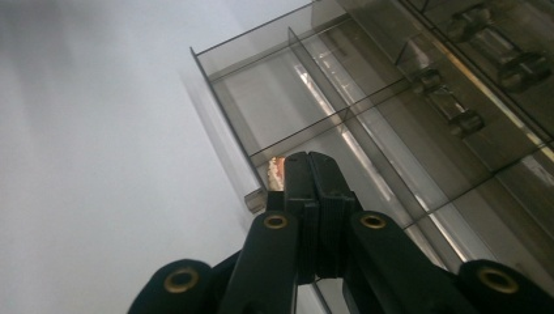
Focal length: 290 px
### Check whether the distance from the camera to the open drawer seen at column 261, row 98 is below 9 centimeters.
No.

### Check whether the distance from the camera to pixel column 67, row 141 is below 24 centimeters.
Yes.

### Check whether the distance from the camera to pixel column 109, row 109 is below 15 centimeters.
No.

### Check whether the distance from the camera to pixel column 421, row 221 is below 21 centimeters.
Yes.

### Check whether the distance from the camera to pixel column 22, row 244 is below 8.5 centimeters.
No.

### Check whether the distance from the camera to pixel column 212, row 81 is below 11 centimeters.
No.

